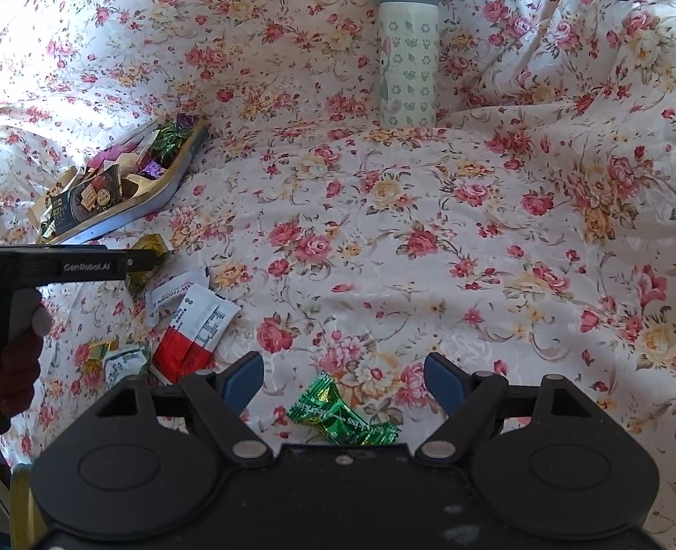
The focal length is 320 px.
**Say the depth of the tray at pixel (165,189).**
About 30 cm.

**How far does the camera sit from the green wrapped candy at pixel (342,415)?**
About 15 cm.

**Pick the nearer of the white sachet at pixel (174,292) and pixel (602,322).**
Pixel (602,322).

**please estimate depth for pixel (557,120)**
About 20 cm.

